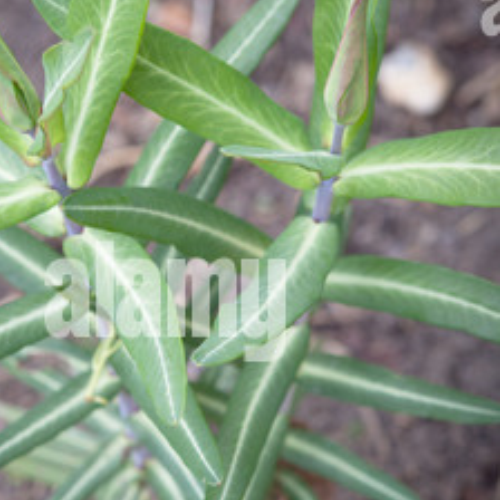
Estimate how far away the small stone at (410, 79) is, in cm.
87.5
